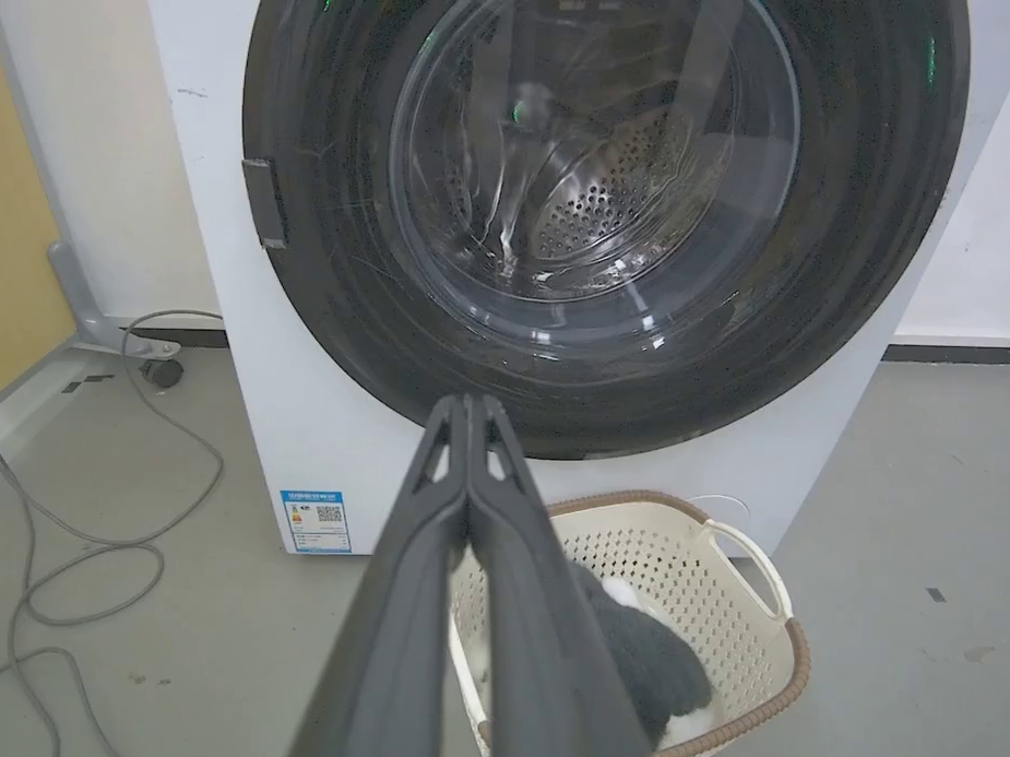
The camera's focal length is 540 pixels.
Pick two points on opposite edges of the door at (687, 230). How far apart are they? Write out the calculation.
Physical span ≈ 49.1 cm
Endpoints: (257, 230), (926, 230)
Span in the image = 926 - 257 = 669 px
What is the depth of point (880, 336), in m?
0.485
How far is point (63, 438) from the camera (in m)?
0.887
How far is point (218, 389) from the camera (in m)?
1.003
